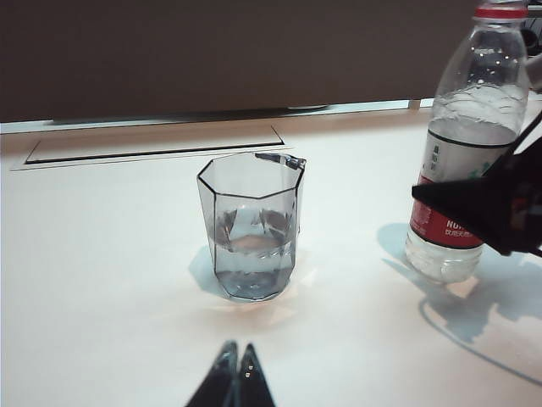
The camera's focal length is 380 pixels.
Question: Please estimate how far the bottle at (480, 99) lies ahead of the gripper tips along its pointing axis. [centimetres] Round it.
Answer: about 21 centimetres

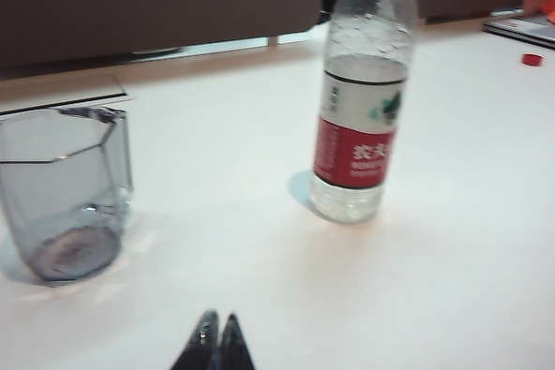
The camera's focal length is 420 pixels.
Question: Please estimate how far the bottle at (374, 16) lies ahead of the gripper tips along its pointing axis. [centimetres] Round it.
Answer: about 23 centimetres

